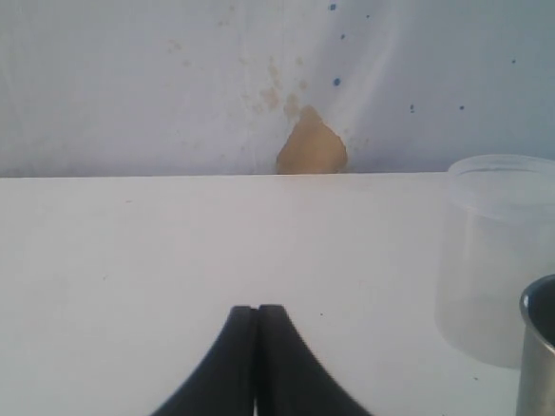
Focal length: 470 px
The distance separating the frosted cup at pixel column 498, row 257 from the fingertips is 26.8 centimeters.
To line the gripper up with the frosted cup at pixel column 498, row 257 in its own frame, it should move 17.1 centimeters to the right and 7.6 centimeters down.
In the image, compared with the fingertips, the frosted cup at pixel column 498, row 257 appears higher.
